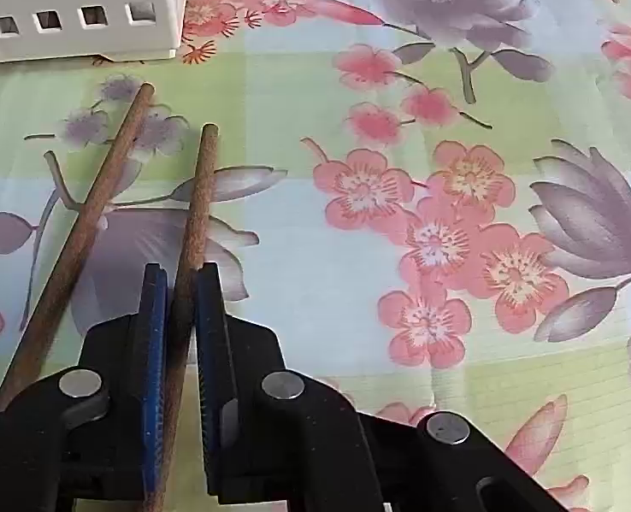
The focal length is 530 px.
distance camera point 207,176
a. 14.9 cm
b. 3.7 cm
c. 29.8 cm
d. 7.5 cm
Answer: a.
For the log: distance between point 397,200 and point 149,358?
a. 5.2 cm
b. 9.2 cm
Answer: b.
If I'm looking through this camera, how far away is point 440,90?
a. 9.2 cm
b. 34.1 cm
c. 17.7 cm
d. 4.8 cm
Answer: c.
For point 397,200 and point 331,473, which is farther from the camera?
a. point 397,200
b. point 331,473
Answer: a.
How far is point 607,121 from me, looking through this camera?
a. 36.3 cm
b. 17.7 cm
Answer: b.
